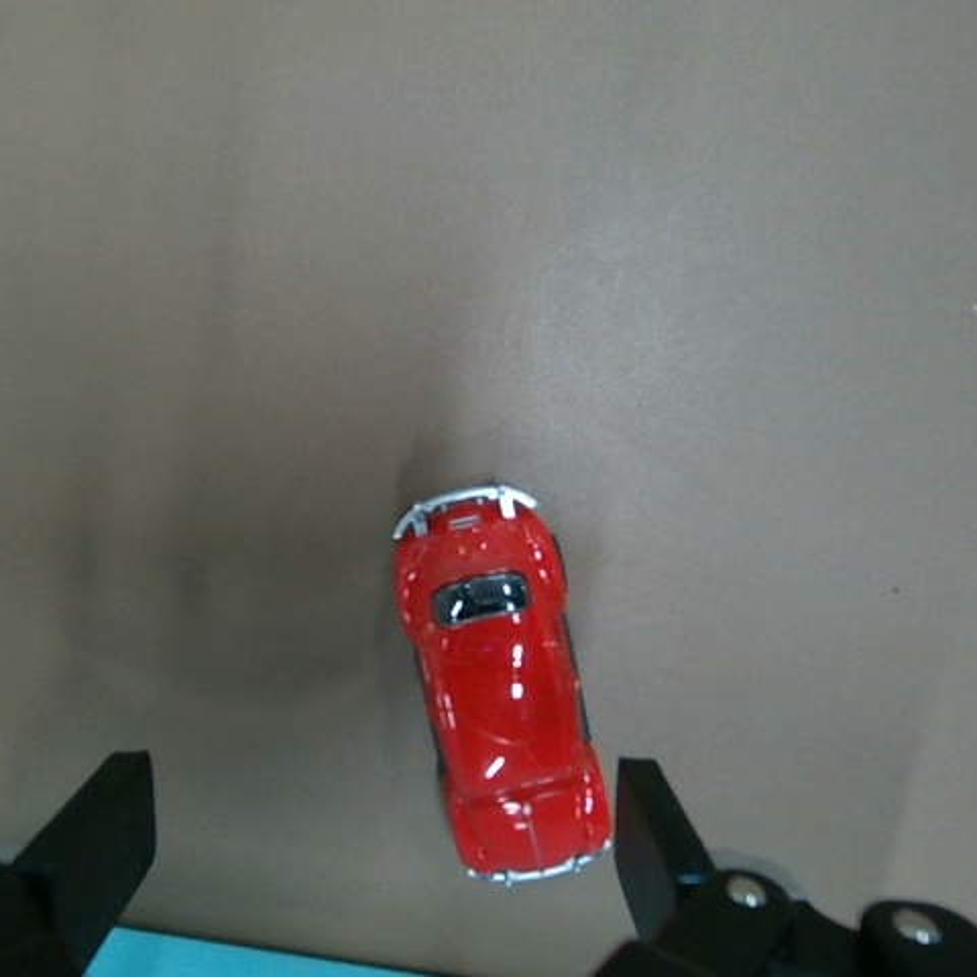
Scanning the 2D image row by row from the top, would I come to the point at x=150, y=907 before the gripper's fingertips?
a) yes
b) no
b
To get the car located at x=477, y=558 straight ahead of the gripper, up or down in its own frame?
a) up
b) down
a
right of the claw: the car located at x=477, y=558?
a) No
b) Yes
b
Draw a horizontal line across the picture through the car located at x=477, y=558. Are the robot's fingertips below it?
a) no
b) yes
b
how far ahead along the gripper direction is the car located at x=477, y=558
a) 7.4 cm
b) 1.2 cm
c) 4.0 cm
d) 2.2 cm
c
